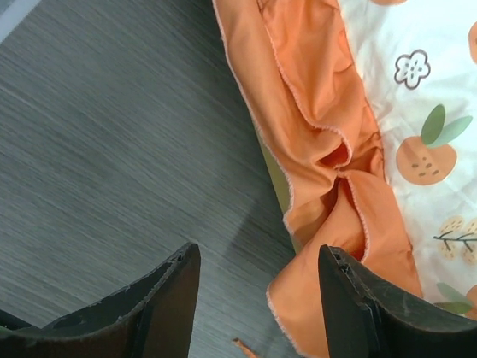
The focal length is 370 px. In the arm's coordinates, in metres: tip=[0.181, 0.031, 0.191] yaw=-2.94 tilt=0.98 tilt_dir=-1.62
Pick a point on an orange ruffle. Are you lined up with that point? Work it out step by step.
Orange ruffle: pixel (283, 34)
Spot straight below the gripper: (193, 239)
Offset right in the image ≈ 0.042 m
Offset up in the image ≈ 0.139 m
Image right, in the arm's axes = (cos(yaw), sin(yaw)) = (cos(-2.94), sin(-2.94)) = (-0.980, -0.200)
Image up, in the arm's axes = (-sin(yaw), cos(yaw)) = (0.200, -0.980)
Move = offset right × image right + offset up × image up = 0.042 × (-0.980, -0.200) + 0.139 × (0.200, -0.980) = (-0.013, -0.145) m
Goal = tip + move = (0.181, 0.031) + (-0.013, -0.145) = (0.168, -0.114) m
Distance to move = √((-0.013)² + (-0.145)²) = 0.146 m
Lined up (within 0.02 m)? 0.146 ≥ 0.02, so no
